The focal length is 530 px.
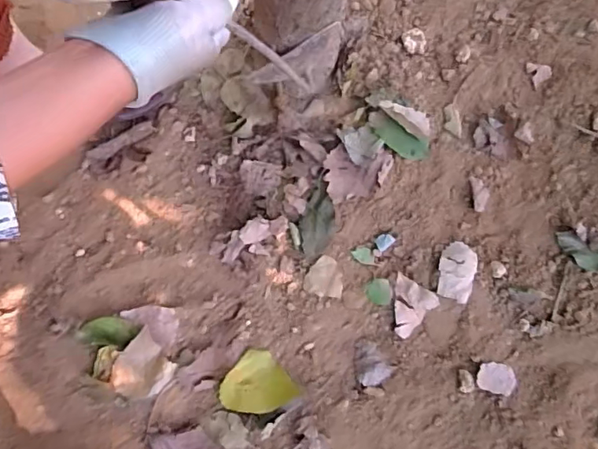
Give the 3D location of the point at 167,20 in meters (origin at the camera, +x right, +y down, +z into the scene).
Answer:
(-0.080, -0.124, 0.321)

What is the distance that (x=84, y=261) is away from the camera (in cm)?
60.8

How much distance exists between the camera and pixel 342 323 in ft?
2.01

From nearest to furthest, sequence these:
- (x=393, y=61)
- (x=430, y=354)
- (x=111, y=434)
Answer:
(x=111, y=434) < (x=430, y=354) < (x=393, y=61)

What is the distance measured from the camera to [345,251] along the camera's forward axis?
630 mm

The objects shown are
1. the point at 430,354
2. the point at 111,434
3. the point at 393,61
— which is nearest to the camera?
the point at 111,434

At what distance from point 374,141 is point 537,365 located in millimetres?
324

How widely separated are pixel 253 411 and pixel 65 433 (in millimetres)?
199

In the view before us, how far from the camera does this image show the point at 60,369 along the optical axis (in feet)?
1.86

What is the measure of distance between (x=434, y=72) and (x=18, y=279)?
564 mm

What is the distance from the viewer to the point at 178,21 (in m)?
0.32

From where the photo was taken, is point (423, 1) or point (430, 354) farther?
point (423, 1)

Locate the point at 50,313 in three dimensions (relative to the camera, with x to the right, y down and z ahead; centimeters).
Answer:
(-27.3, 9.8, 58.1)

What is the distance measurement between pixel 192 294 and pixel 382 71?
0.37 m

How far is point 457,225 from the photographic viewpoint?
2.145 feet

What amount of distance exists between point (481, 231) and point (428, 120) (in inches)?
6.07

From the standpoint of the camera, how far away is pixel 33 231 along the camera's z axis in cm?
61.0

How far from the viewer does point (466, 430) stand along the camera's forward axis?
595 millimetres

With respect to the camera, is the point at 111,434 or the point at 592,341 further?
the point at 592,341

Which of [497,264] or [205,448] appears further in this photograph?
[497,264]

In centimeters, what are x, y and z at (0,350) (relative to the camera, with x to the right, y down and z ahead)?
(-31.8, 13.4, 56.2)

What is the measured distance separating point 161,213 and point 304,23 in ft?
0.90

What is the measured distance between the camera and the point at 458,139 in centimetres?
66.9
